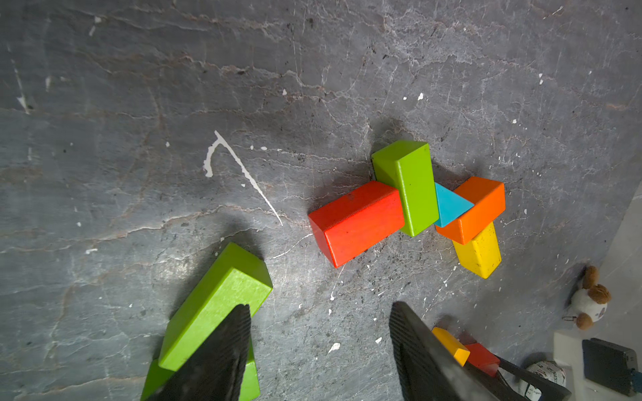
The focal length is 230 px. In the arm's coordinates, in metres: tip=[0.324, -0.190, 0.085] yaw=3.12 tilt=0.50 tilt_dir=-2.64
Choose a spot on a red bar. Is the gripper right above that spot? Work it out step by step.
Red bar: pixel (362, 218)
Spot straight below the gripper: (277, 248)
Offset right in the image ≈ 0.049 m
Offset up in the image ≈ 0.023 m
Image right, in the arm's axes = (cos(yaw), sin(yaw)) = (cos(3.12), sin(3.12)) = (-1.000, 0.022)
Image up, in the arm's axes = (-sin(yaw), cos(yaw)) = (-0.022, -1.000)
Move = offset right × image right + offset up × image up = 0.049 × (-1.000, 0.022) + 0.023 × (-0.022, -1.000) = (-0.050, -0.022) m
Goal = tip + move = (0.324, -0.190) + (-0.050, -0.022) = (0.274, -0.212) m
Distance to move = √((-0.050)² + (-0.022)²) = 0.055 m
Lined up (within 0.02 m)? 0.055 ≥ 0.02, so no
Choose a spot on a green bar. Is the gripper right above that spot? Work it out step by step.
Green bar: pixel (402, 163)
Spot straight below the gripper: (277, 248)
Offset right in the image ≈ 0.078 m
Offset up in the image ≈ 0.055 m
Image right, in the arm's axes = (cos(yaw), sin(yaw)) = (cos(3.12), sin(3.12)) = (-1.000, 0.022)
Image up, in the arm's axes = (-sin(yaw), cos(yaw)) = (-0.022, -1.000)
Move = offset right × image right + offset up × image up = 0.078 × (-1.000, 0.022) + 0.055 × (-0.022, -1.000) = (-0.079, -0.053) m
Goal = tip + move = (0.324, -0.190) + (-0.079, -0.053) = (0.245, -0.243) m
Distance to move = √((-0.079)² + (-0.053)²) = 0.095 m
Lined up (within 0.02 m)? 0.095 ≥ 0.02, so no
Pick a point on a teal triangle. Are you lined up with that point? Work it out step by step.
Teal triangle: pixel (453, 205)
Spot straight below the gripper: (277, 248)
Offset right in the image ≈ 0.136 m
Offset up in the image ≈ 0.021 m
Image right, in the arm's axes = (cos(yaw), sin(yaw)) = (cos(3.12), sin(3.12)) = (-1.000, 0.022)
Image up, in the arm's axes = (-sin(yaw), cos(yaw)) = (-0.022, -1.000)
Move = offset right × image right + offset up × image up = 0.136 × (-1.000, 0.022) + 0.021 × (-0.022, -1.000) = (-0.136, -0.018) m
Goal = tip + move = (0.324, -0.190) + (-0.136, -0.018) = (0.188, -0.208) m
Distance to move = √((-0.136)² + (-0.018)²) = 0.137 m
Lined up (within 0.02 m)? 0.137 ≥ 0.02, so no
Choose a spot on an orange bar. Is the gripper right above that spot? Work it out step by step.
Orange bar: pixel (482, 191)
Spot straight below the gripper: (277, 248)
Offset right in the image ≈ 0.181 m
Offset up in the image ≈ 0.026 m
Image right, in the arm's axes = (cos(yaw), sin(yaw)) = (cos(3.12), sin(3.12)) = (-1.000, 0.022)
Image up, in the arm's axes = (-sin(yaw), cos(yaw)) = (-0.022, -1.000)
Move = offset right × image right + offset up × image up = 0.181 × (-1.000, 0.022) + 0.026 × (-0.022, -1.000) = (-0.182, -0.022) m
Goal = tip + move = (0.324, -0.190) + (-0.182, -0.022) = (0.142, -0.212) m
Distance to move = √((-0.182)² + (-0.022)²) = 0.183 m
Lined up (within 0.02 m)? 0.183 ≥ 0.02, so no
